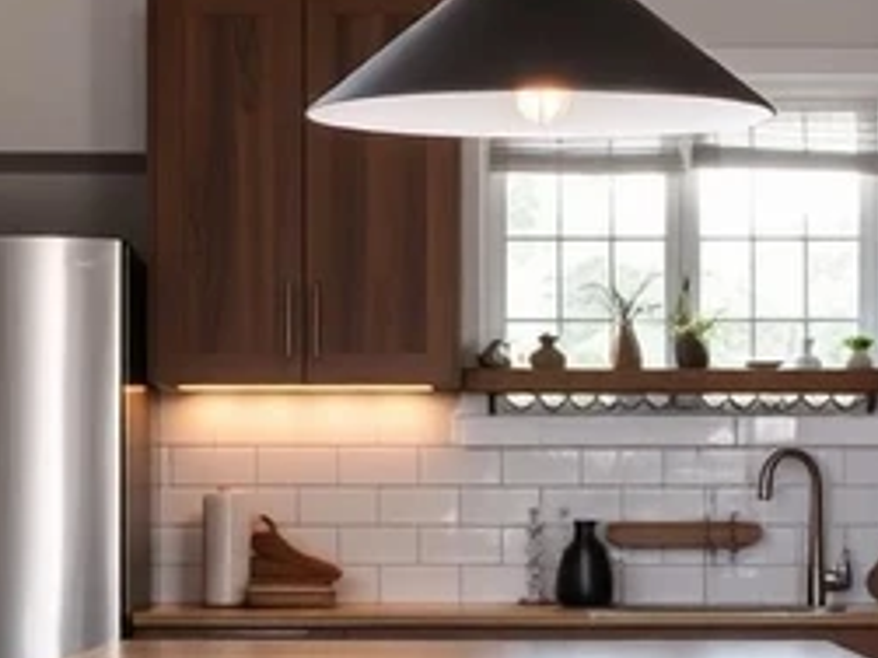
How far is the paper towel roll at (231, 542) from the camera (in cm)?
721.9
